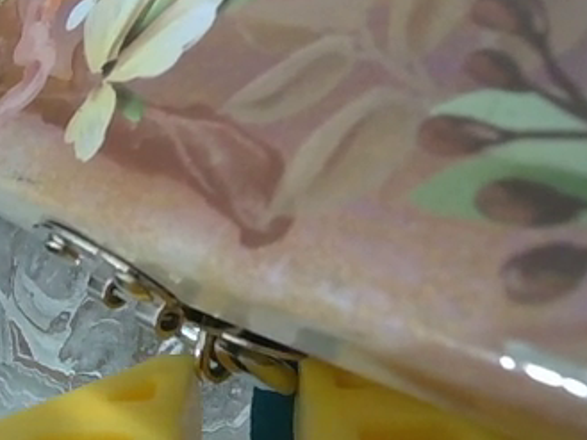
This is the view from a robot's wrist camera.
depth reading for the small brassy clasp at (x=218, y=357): 82 millimeters
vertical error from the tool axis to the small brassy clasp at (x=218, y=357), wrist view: 11 millimeters up
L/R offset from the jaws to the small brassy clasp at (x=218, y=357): 3 millimeters left
